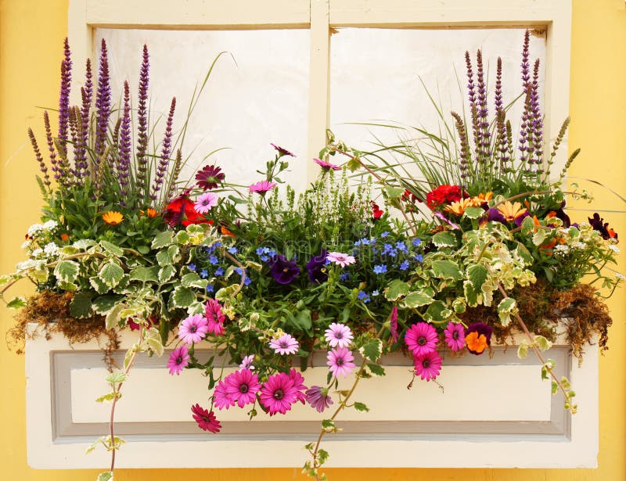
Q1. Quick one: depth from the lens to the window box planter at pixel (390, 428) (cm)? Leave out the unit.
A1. 104.7

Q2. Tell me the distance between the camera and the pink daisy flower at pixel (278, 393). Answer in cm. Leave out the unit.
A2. 94.2

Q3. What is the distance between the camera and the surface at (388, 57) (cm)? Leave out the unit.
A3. 124.1

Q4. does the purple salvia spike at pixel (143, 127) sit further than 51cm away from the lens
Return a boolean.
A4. true

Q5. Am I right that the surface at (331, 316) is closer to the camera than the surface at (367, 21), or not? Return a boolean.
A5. true

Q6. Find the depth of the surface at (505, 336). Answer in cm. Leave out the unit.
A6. 102.7

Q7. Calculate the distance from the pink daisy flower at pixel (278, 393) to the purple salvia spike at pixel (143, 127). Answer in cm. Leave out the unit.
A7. 47.5

